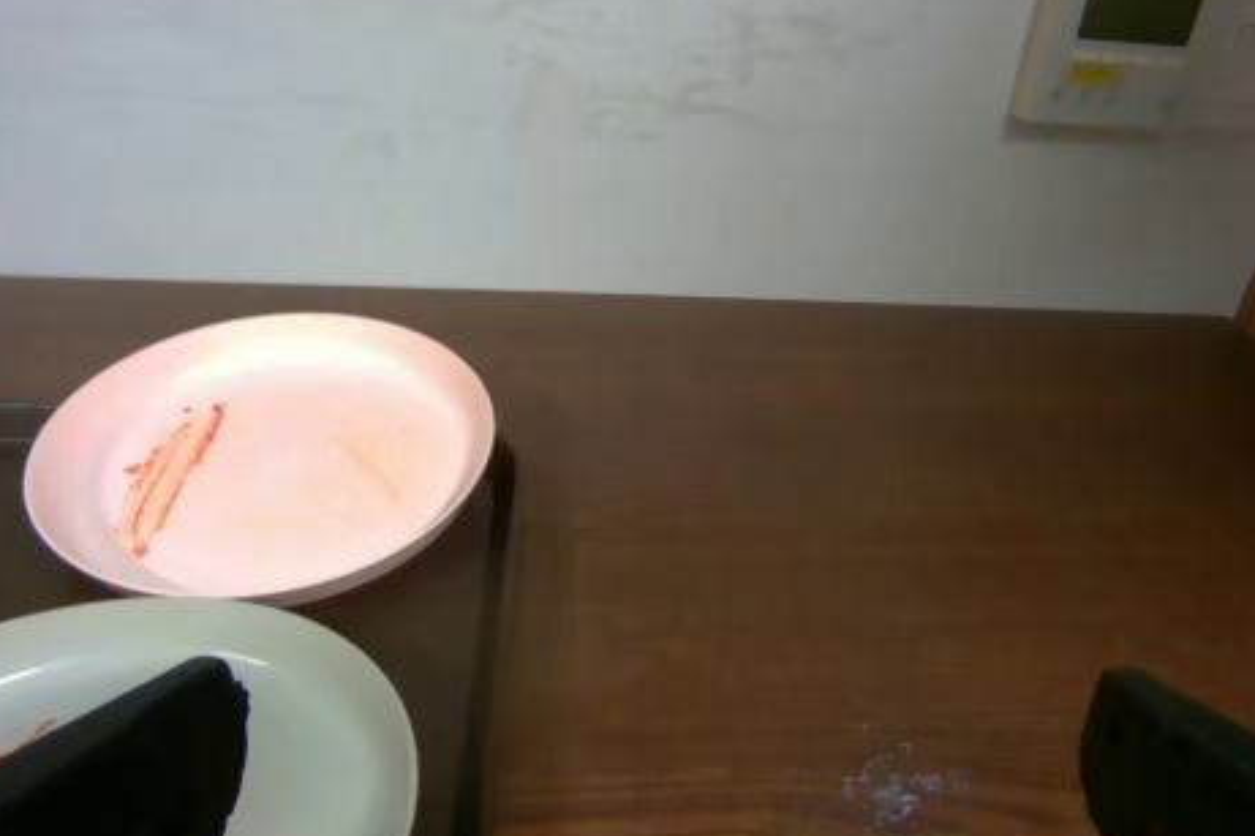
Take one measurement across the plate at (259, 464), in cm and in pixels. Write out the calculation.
Physical span ≈ 18.5 cm
Opposite edges: (28, 458), (485, 458)
Span in the image = 485 - 28 = 457 px
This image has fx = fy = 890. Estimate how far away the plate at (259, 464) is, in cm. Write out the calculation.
Depth = focal length · physical span / span in the image = 890 · 18.5 / 457 = 36.0 cm
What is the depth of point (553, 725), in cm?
30.0
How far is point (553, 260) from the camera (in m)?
0.614
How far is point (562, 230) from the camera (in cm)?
60.3
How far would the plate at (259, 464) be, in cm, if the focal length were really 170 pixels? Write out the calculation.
Depth = focal length · physical span / span in the image = 170 · 18.5 / 457 = 6.9 cm
